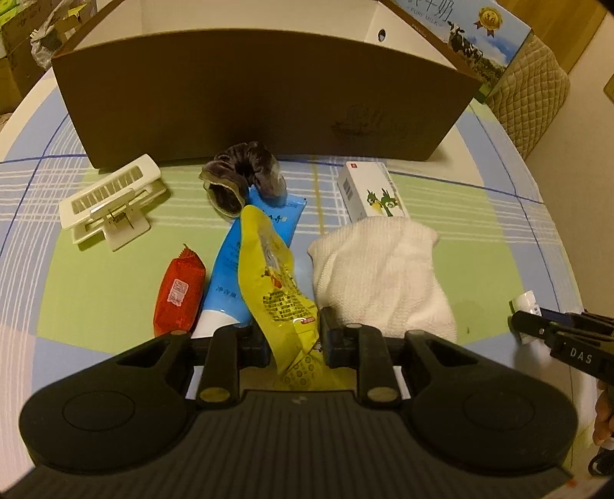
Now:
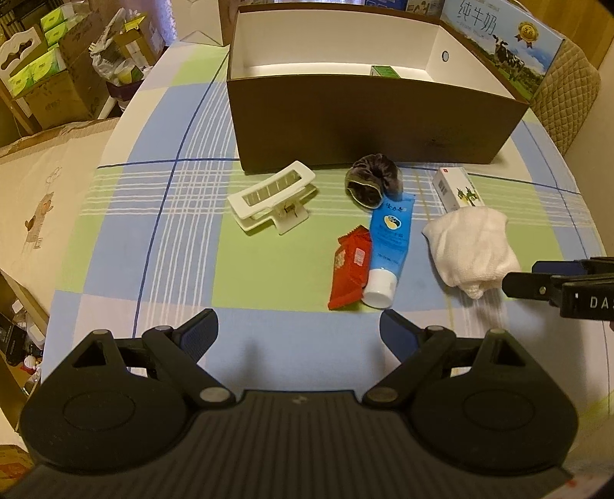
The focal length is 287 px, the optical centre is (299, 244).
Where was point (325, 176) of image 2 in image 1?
[187, 173]
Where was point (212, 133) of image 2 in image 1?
hidden
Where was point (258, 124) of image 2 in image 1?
[93, 109]
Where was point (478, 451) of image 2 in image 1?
on the gripper
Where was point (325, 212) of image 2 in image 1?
[176, 221]
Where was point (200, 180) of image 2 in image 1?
[55, 180]
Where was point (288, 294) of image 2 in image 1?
[110, 331]
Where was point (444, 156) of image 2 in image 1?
[358, 147]
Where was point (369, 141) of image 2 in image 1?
[241, 124]
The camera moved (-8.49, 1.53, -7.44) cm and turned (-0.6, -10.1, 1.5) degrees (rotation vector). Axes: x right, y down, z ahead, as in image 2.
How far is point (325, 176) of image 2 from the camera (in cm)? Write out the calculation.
Match in image 1: (187, 173)
Lens distortion: too large to triangulate
Estimated depth ~ 31.2 cm
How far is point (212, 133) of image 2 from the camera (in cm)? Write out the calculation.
Match in image 1: hidden, so can't triangulate
Estimated depth ~ 33.7 cm
